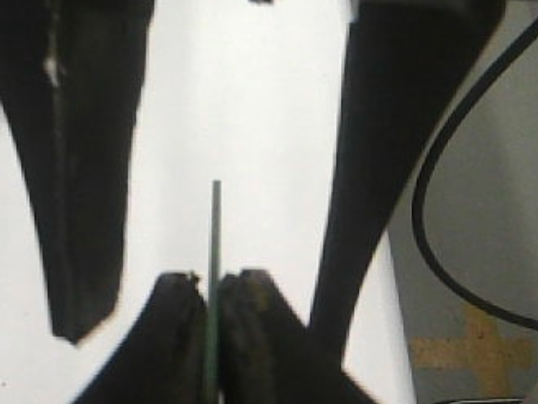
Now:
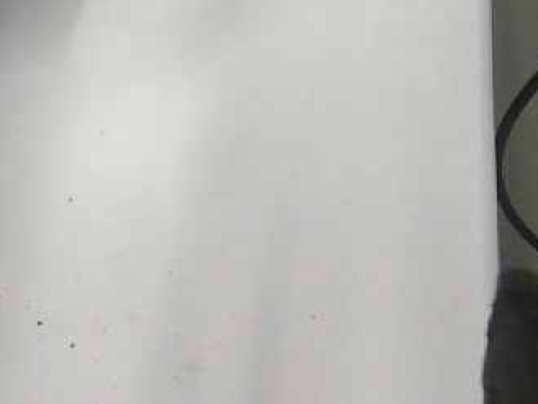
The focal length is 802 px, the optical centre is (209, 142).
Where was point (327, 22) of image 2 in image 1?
[218, 160]
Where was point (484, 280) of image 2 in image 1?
[395, 377]
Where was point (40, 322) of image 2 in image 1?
out of view
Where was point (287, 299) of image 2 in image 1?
out of view
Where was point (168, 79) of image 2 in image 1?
hidden
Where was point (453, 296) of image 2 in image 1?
out of view
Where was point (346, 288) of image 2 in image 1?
out of view
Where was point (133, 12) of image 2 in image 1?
hidden
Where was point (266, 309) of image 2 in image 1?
out of view
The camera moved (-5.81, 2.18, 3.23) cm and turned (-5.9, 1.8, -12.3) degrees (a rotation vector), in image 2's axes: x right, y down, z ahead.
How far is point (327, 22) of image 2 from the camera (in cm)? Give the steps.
Match in image 1: (218, 160)
Lens distortion: small
Corrected for the turn = (218, 160) rotated by (5.9, -1.8, 12.3) degrees = (198, 77)
Parallax in x = 198 − 327 = -129 px
Pixels from centre = 198 − 209 = -11 px
Depth = (focal length × move right − pixels from centre × move ahead) ÷ parallax = (802 × (-5.81) − (-11) × 3.23) ÷ (-129) = (-4659.62 − (-35.53)) ÷ (-129) = -4624.09 ÷ (-129) = 35.8 cm
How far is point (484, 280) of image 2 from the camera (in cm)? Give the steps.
Match in image 1: (395, 377)
Lens distortion: small
Corrected for the turn = (395, 377) rotated by (5.9, -1.8, 12.3) degrees = (320, 319)
Parallax in x = 320 − 484 = -164 px
Pixels from centre = 320 − 209 = 111 px
Depth = (focal length × move right − pixels from centre × move ahead) ÷ parallax = (802 × (-5.81) − 111 × 3.23) ÷ (-164) = (-4659.62 − 358.53) ÷ (-164) = -5018.15 ÷ (-164) = 30.6 cm
